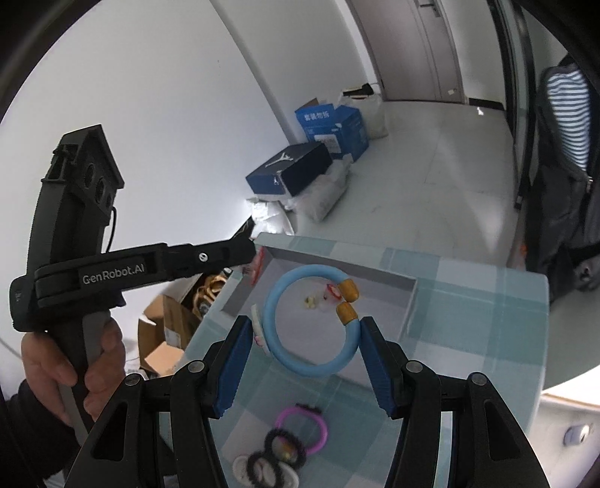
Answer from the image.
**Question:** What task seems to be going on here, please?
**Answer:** Ring-shaped items seem to be being picked up and sorted between the table and the shallow tray.

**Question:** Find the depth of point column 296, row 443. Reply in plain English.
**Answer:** Approximately 16.3 centimetres.

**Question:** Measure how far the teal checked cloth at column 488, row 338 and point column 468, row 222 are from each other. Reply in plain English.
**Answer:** It's about 75.3 centimetres.

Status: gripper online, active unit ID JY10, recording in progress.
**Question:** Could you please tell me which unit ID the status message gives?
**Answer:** The active unit ID is JY10.

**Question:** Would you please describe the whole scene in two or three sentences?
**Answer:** A gripper is holding a ring above a table covered with a checked cloth, where a shallow grey tray and several smaller rings are lying. On the left, a person's hand holds another black device labelled GenRobot.AI. Boxes and bags sit on the pale floor behind the table, with a door at the back and a dark backpack on the right.

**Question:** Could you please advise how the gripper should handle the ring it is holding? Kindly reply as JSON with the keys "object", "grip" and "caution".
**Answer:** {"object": "light blue ring with two tan sections", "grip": "hold it gently from opposite sides with both fingers", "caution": "avoid squeezing hard enough to bend it or make it slip"}

